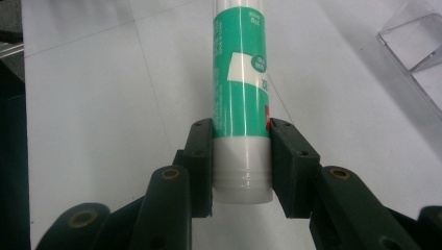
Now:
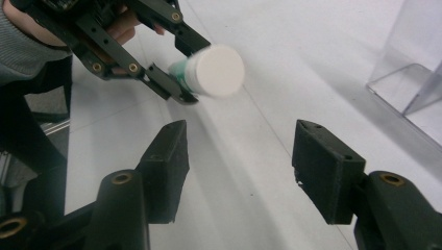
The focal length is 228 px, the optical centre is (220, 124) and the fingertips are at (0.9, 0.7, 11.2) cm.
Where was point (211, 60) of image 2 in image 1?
out of view
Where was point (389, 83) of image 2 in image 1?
[403, 35]
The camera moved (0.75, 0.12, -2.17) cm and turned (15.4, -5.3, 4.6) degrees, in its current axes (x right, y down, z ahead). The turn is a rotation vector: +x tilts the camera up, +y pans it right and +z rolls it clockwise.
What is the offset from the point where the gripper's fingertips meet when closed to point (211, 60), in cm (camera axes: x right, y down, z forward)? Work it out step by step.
In image 1: out of view, so can't triangulate
Estimated depth ≈ 11.2 cm
Right of the camera = (x - centre x) × depth / focal length = (211 - 220) × 11.2 / 228 = -0.4 cm
Down from the camera = (y - centre y) × depth / focal length = (60 - 124) × 11.2 / 228 = -3.1 cm
From the fingertips = (right, down, depth) - fingertips = (-0.4, -3.1, 11.2) - (0.9, 0.7, 11.2) = (-1.3, -3.8, 0.0) cm
Between the fingers? no
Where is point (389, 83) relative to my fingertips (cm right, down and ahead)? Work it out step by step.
In image 1: (403, 35)
Lens distortion: small
With the camera's turn undone = (403, 35) rotated by (-15.4, 5.3, -4.6) degrees = (419, 81)
Shift in x = 419 - 389 = 30 px
Pixels from centre = 419 - 220 = 199 px
Depth = (focal length × move right - pixels from centre × move ahead) / shift = (228 × 0.75 - 199 × (-2.17)) / 30 = (171 - (-431.83)) / 30 = 602.83 / 30 = 20.1 cm
Right of the camera ≈ 15.1 cm
Down from the camera ≈ -3.7 cm
From the fingertips = (right, down, depth) - fingertips = (15.1, -3.7, 20.1) - (0.9, 0.7, 11.2) = (14.2, -4.4, 8.9) cm
Between the fingers? no
